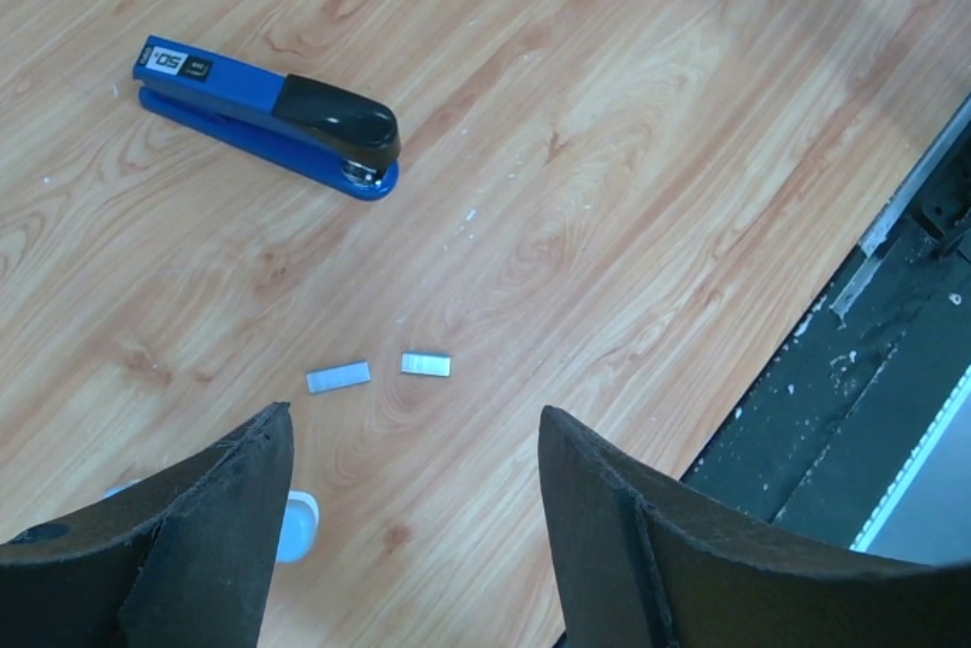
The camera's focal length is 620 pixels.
Of the wooden desk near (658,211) and the blue stapler, the one with the larger depth is the wooden desk.
At its longest, the blue stapler measures roughly 14.7 cm.
The estimated depth of the pale grey-white stick from the camera is 35.3 cm.
